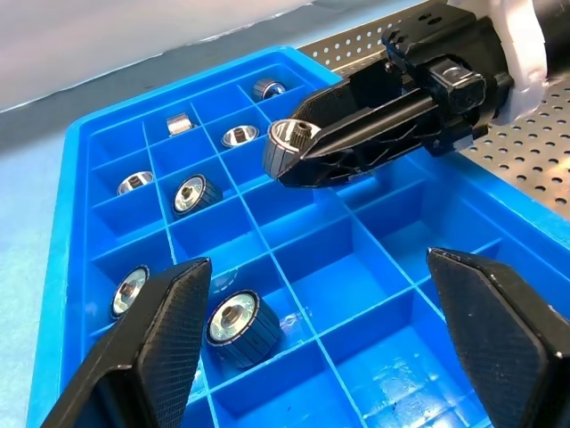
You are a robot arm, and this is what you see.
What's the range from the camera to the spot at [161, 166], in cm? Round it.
30 centimetres.
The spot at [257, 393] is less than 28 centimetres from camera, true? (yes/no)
Yes.
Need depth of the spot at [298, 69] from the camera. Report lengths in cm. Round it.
35 centimetres.
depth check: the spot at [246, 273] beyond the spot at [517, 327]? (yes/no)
Yes.
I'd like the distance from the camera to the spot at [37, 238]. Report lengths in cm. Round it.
30 centimetres.
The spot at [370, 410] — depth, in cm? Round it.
16 centimetres.
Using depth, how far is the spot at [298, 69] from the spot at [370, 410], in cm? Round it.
30 centimetres.
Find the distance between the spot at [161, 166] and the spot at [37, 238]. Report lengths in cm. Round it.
13 centimetres.
